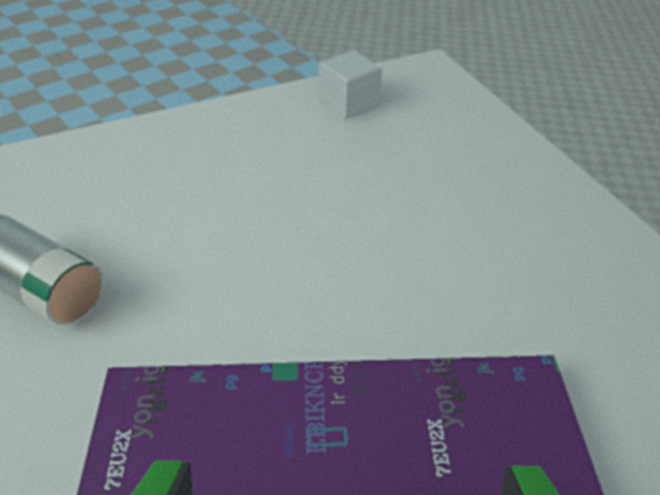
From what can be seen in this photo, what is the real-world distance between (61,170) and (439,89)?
269 mm

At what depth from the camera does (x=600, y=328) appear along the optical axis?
0.29 m

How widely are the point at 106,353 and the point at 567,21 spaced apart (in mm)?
2723

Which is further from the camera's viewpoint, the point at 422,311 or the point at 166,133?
the point at 166,133

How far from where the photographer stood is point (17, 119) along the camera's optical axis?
406 mm

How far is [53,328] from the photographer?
0.28 meters

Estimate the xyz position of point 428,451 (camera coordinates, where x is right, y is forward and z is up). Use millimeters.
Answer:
(39, 228, -81)

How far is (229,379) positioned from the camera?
24.9 cm

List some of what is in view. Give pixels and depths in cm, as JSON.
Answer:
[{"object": "battery", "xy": [32, 268], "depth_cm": 26.7}, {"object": "block", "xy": [350, 84], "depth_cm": 39.2}, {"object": "book", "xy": [341, 474], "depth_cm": 22.1}]

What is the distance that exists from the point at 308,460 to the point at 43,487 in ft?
0.35

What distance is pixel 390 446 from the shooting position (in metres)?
0.23

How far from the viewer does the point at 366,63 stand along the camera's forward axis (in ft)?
1.33

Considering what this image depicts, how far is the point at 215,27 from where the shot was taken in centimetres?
50.6

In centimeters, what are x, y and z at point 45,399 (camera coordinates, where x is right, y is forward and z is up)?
(-12.5, 25.6, -6.7)

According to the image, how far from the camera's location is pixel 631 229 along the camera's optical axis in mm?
340

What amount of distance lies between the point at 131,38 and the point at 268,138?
18.2 cm
